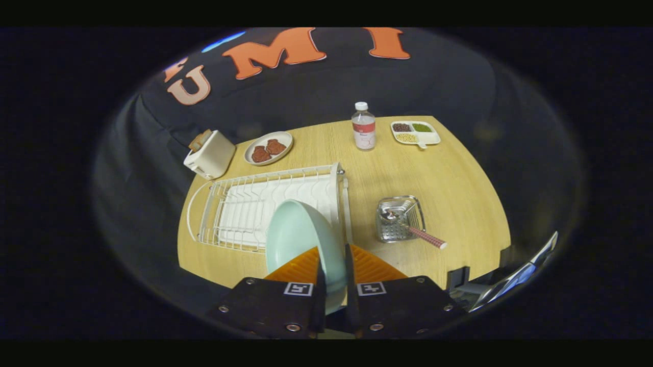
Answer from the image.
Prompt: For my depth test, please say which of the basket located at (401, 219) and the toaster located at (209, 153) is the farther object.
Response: toaster

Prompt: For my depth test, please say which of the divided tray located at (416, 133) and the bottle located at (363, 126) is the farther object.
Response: divided tray

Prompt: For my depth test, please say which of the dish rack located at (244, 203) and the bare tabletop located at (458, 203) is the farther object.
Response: dish rack

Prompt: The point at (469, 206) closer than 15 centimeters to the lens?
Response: No.

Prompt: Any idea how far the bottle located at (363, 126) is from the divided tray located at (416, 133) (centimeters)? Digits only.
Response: 21.9

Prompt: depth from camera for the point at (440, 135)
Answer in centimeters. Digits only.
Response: 47.9

